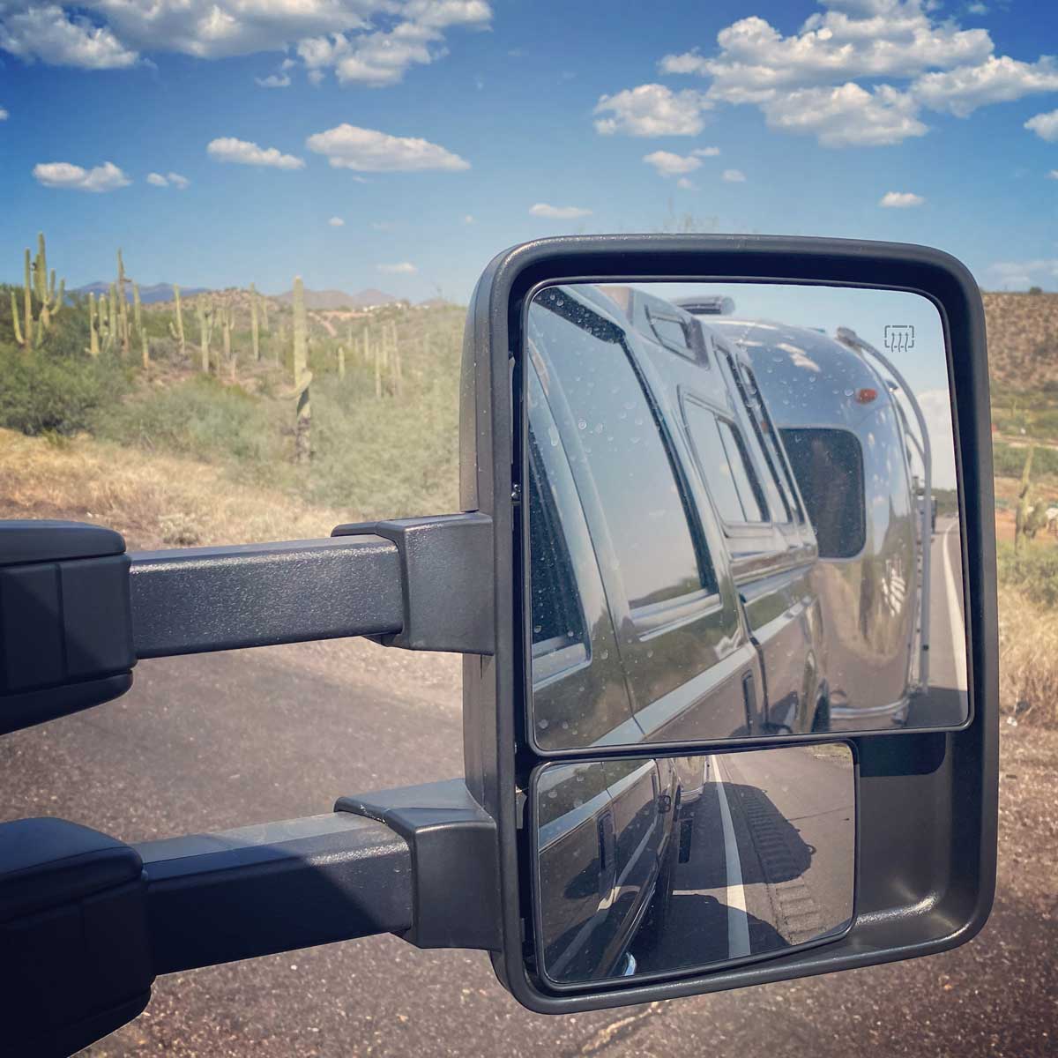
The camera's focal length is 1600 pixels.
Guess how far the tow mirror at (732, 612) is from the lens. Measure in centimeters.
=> Estimated at 85.0 cm.
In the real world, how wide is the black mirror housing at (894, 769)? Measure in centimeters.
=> About 28.4 cm.
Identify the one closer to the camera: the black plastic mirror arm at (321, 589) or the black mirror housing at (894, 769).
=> The black plastic mirror arm, I think.
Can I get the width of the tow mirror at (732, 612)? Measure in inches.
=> I'd put it at 9.8 in.
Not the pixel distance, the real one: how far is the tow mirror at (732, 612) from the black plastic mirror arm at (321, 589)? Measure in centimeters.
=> The distance is about 23.8 cm.
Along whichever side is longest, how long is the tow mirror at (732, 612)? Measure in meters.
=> It's 0.378 m long.
